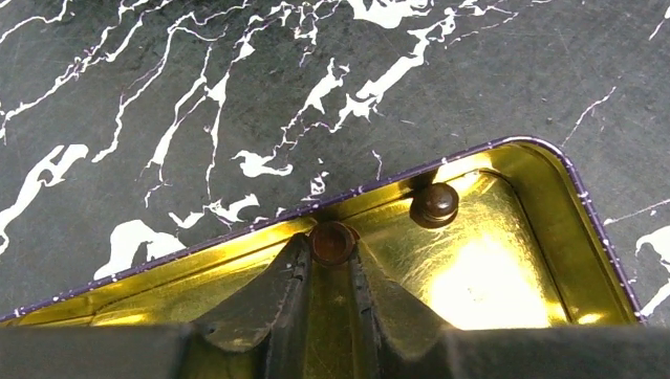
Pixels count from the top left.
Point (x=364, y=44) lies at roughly 178mm from the camera.
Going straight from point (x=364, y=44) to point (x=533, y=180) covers 81mm.
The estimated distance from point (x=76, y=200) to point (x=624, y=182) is 209mm.
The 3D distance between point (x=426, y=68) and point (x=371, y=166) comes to 43mm.
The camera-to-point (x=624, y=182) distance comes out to 158mm.
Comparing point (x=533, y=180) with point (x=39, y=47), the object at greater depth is point (x=39, y=47).
